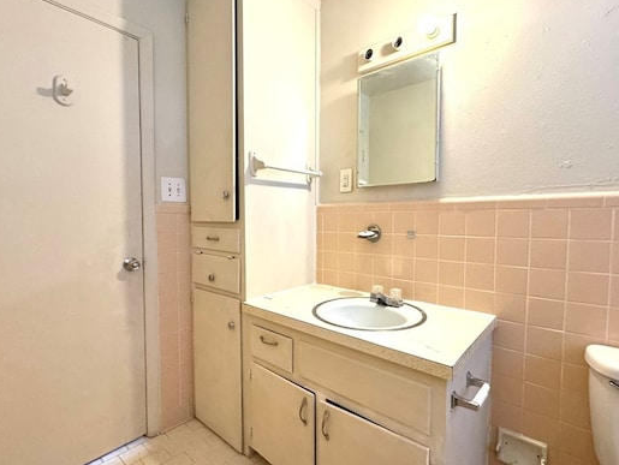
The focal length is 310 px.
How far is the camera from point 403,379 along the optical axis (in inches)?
34.2

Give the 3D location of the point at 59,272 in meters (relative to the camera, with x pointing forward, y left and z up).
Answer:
(1.28, 1.03, -0.16)

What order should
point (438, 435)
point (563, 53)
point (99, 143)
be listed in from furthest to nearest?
point (99, 143)
point (563, 53)
point (438, 435)

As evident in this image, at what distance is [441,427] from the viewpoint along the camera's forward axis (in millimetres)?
808

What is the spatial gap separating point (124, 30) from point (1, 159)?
0.76 meters

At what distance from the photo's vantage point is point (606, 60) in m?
0.96

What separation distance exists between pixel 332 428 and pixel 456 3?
166cm

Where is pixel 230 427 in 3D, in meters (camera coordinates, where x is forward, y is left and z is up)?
(1.49, 0.38, -0.94)

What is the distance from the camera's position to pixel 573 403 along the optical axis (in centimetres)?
102

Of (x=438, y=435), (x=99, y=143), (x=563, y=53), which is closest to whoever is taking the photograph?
(x=438, y=435)

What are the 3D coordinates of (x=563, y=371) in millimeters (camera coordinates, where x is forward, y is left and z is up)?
(1041, -863, -474)

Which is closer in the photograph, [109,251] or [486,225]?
[486,225]

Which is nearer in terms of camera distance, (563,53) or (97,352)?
(563,53)

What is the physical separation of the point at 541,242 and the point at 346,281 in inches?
32.8

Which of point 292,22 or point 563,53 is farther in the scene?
point 292,22

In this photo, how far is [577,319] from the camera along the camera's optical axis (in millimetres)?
1012

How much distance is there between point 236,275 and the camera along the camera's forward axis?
139 centimetres

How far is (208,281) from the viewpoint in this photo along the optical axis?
5.11ft

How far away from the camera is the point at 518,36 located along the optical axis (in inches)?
43.3

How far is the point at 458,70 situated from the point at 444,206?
0.54m

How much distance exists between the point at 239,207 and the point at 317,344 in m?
0.68

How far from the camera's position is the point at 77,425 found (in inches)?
53.2

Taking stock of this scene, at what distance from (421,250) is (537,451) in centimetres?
82
